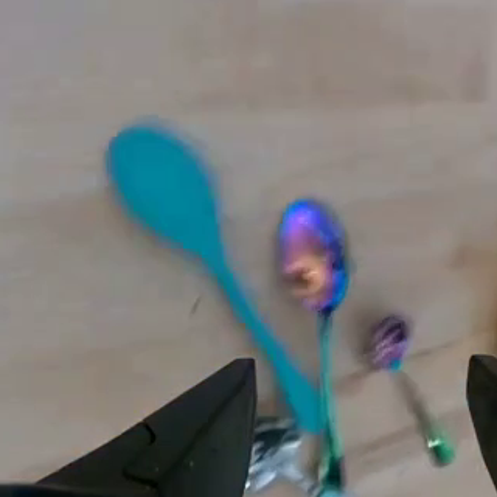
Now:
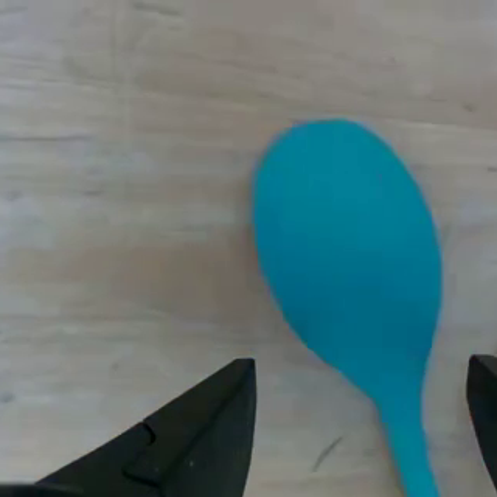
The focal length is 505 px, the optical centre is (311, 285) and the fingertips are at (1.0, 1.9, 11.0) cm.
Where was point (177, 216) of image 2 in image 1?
[65, 187]
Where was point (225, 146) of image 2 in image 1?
[82, 146]
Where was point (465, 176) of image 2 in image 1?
[222, 138]
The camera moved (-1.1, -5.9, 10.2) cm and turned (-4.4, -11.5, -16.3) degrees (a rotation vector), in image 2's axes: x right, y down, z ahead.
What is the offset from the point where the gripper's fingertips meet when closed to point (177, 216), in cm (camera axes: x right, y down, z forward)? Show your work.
Match in image 1: (65, 187)
Lens distortion: small
With the camera's turn undone = (65, 187) rotated by (4.4, 11.5, 16.3) degrees = (216, 106)
Parallax in y = 106 − 216 = -110 px
Pixels from centre = 106 − 285 = -179 px
Depth = (focal length × move down − pixels from centre × move ahead) ÷ parallax = (505 × (-5.9) − (-179) × 10.2) ÷ (-110) = (-2979.5 − (-1825.8)) ÷ (-110) = -1153.7 ÷ (-110) = 10.5 cm
Right of the camera = (x − centre x) × depth ÷ focal length = (177 − 311) × 10.5 ÷ 505 = -2.8 cm
Down from the camera = (y − centre y) × depth ÷ focal length = (216 − 285) × 10.5 ÷ 505 = -1.4 cm
From the fingertips = (right, down, depth) − fingertips = (-2.8, -1.4, 10.5) − (1.0, 1.9, 11.0) = (-3.8, -3.3, -0.5) cm
Between the fingers? no
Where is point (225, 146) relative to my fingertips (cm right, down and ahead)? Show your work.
Match in image 1: (82, 146)
Lens distortion: small
With the camera's turn undone = (82, 146) rotated by (4.4, 11.5, 16.3) degrees = (240, 70)
Parallax in y = 70 − 146 = -76 px
Pixels from centre = 70 − 285 = -215 px
Depth = (focal length × move down − pixels from centre × move ahead) ÷ parallax = (505 × (-5.9) − (-215) × 10.2) ÷ (-76) = (-2979.5 − (-2193)) ÷ (-76) = -786.5 ÷ (-76) = 10.3 cm
Right of the camera = (x − centre x) × depth ÷ focal length = (225 − 311) × 10.3 ÷ 505 = -1.8 cm
Down from the camera = (y − centre y) × depth ÷ focal length = (146 − 285) × 10.3 ÷ 505 = -2.8 cm
From the fingertips = (right, down, depth) − fingertips = (-1.8, -2.8, 10.3) − (1.0, 1.9, 11.0) = (-2.8, -4.7, -0.7) cm
Between the fingers? no
